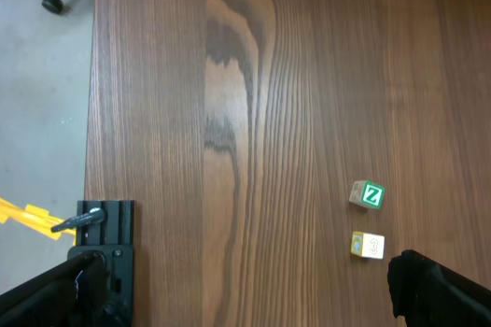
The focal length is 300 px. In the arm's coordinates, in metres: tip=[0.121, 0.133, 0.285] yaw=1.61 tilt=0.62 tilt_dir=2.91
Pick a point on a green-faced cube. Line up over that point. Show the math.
Green-faced cube: at (367, 194)
Where the gripper would land: (207, 216)
Offset right in the picture ≈ 0.205 m
Offset up in the picture ≈ 0.031 m
Picture right, in the arm's axes = (cos(yaw), sin(yaw)) = (cos(1.61), sin(1.61)) = (-0.039, 0.999)
Picture up, in the arm's axes = (-sin(yaw), cos(yaw)) = (-0.999, -0.039)
Move = offset right · picture right + offset up · picture up = 0.205 · (-0.039, 0.999) + 0.031 · (-0.999, -0.039) = (-0.039, 0.204) m
Target = tip + move = (0.121, 0.133) + (-0.039, 0.204) = (0.082, 0.337) m
Distance to move = √((-0.039)² + 0.204²) = 0.208 m
Already lined up (within 0.02 m)? 0.208 ≥ 0.02, so no
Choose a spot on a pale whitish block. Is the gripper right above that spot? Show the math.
Pale whitish block: at (367, 242)
Where the gripper would land: (207, 216)
Offset right in the picture ≈ 0.204 m
Offset up in the picture ≈ -0.031 m
Picture right, in the arm's axes = (cos(yaw), sin(yaw)) = (cos(1.61), sin(1.61)) = (-0.039, 0.999)
Picture up, in the arm's axes = (-sin(yaw), cos(yaw)) = (-0.999, -0.039)
Move = offset right · picture right + offset up · picture up = 0.204 · (-0.039, 0.999) + (-0.031) · (-0.999, -0.039) = (0.023, 0.205) m
Target = tip + move = (0.121, 0.133) + (0.023, 0.205) = (0.144, 0.338) m
Distance to move = √(0.023² + 0.205²) = 0.206 m
Lined up (within 0.02 m)? 0.206 ≥ 0.02, so no
